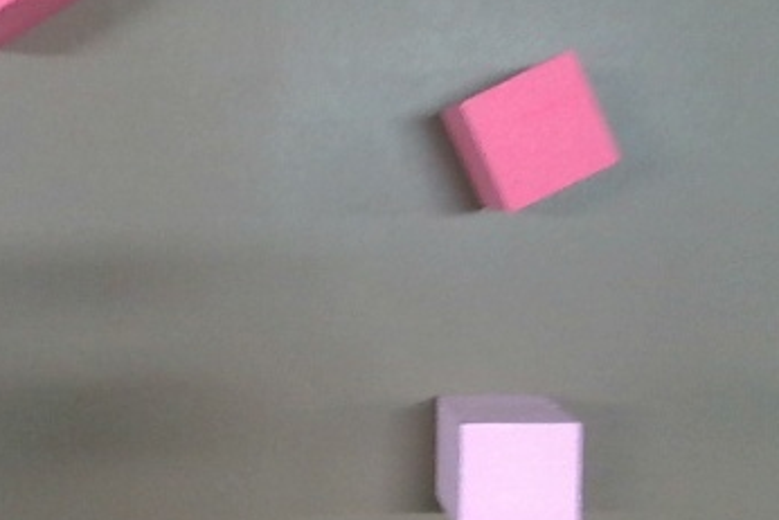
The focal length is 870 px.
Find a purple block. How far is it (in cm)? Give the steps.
Pixel: (507, 451)
Opposite edges: (437, 468), (581, 468)
Apparent size = 581 - 437 = 144 px
Actual size: about 7.4 cm
Distance from the camera = focal length * actual size / apparent size = 870 * 7.4 / 144 = 44.7 cm
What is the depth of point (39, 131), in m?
0.477
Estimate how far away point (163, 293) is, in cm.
48.5
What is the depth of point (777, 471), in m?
0.494
